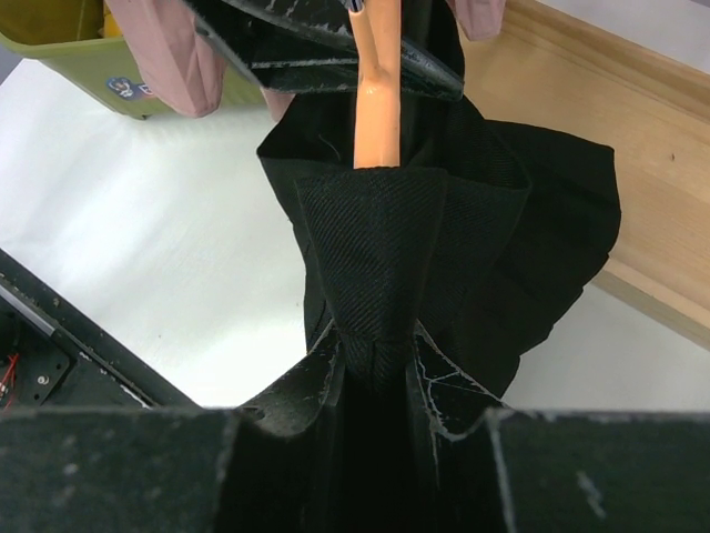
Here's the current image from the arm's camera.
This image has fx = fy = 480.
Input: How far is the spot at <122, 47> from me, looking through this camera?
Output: 473 mm.
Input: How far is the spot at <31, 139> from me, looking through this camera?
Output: 677 mm.
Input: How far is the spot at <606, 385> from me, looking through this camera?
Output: 457 mm.
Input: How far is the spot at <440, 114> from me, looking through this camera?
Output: 188 mm.
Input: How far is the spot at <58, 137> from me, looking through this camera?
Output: 670 mm.
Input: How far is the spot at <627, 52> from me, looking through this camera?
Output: 495 mm.
